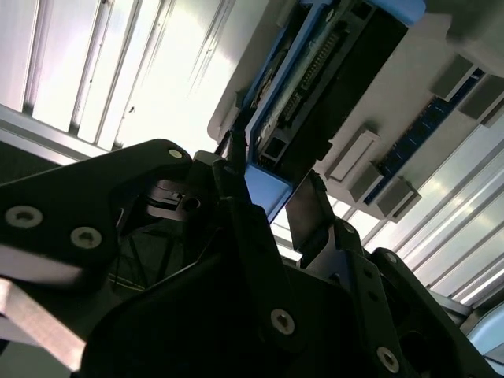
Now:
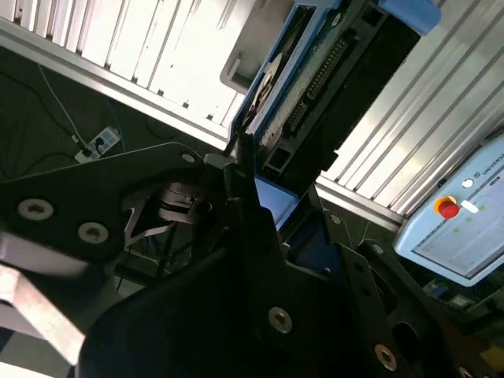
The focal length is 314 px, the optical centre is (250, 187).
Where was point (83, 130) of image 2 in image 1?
hidden
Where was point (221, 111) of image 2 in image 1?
hidden
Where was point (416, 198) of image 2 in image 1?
[492, 285]
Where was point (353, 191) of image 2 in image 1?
hidden
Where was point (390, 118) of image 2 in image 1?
[470, 185]
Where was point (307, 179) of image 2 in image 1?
moved
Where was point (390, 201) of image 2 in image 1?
[453, 289]
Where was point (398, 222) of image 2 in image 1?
[460, 314]
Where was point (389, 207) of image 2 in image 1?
[450, 296]
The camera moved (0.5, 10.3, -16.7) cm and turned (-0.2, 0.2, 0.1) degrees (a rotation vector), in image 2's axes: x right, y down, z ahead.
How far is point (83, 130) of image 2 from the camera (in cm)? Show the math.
Match in image 1: hidden, so can't triangulate
Estimated depth ≈ 134.9 cm
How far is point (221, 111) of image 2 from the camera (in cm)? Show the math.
Match in image 1: hidden, so can't triangulate
Estimated depth ≈ 47.6 cm
